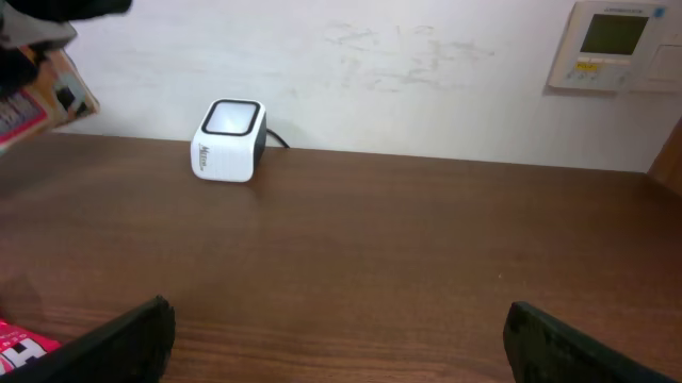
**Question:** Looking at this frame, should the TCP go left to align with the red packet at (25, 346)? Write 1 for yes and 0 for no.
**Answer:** 1

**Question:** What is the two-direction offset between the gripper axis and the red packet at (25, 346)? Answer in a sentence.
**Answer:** Aligning the claw with the red packet at (25, 346) in the gripper frame takes 21.7 centimetres to the left and 12.6 centimetres down.

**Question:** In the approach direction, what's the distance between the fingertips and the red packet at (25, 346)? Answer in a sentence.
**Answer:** Measured along the approach axis, the fingertips are short of the red packet at (25, 346) by 9.8 centimetres.

